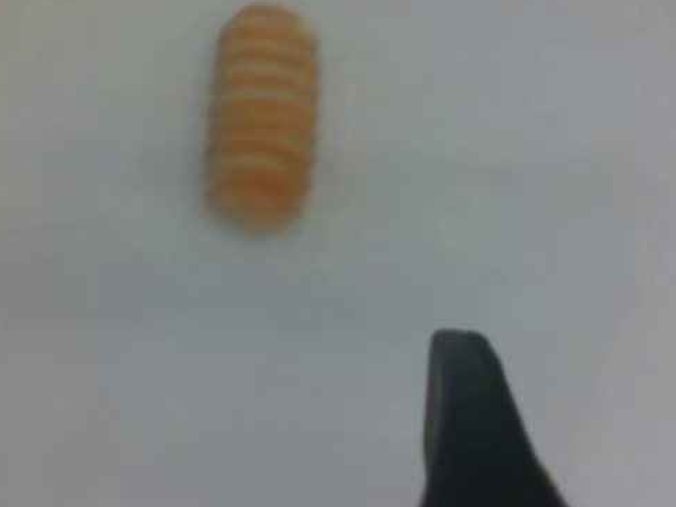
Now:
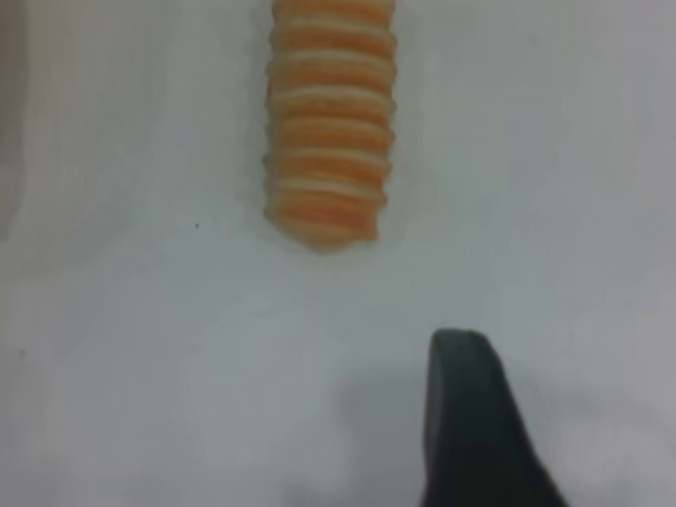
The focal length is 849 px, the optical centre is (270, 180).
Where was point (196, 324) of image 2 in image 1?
[136, 295]
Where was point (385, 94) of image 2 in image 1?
[311, 103]
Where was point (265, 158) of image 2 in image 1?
[207, 157]
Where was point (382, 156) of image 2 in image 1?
[309, 149]
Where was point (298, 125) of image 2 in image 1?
[237, 117]
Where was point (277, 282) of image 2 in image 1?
[213, 262]
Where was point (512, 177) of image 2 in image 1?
[424, 185]
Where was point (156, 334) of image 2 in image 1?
[97, 302]
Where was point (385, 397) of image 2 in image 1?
[309, 362]
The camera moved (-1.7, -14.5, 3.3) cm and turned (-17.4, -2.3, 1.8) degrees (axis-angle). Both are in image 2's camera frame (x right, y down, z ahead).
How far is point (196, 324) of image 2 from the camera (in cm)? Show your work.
In image 1: (136, 295)
Lens distortion: small
Without the rotation = (136, 295) rotated by (17.4, 2.3, -1.8) degrees = (170, 39)
Shift in y = 39 - 324 = -285 px
Pixels from centre = 39 - 180 = -141 px
Depth = (focal length · move down - pixels from centre · move ahead) / shift = (849 · (-14.5) - (-141) · 3.3) / (-285) = (-12310.5 - (-465.3)) / (-285) = -11845.2 / (-285) = 41.6 cm
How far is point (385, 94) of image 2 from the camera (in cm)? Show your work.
In image 1: (311, 103)
Lens distortion: small
Without the rotation = (311, 103) rotated by (17.4, 2.3, -1.8) degrees = (343, -176)
Shift in y = -176 - 94 = -270 px
Pixels from centre = -176 - 180 = -356 px
Depth = (focal length · move down - pixels from centre · move ahead) / shift = (849 · (-14.5) - (-356) · 3.3) / (-270) = (-12310.5 - (-1174.8)) / (-270) = -11135.7 / (-270) = 41.2 cm
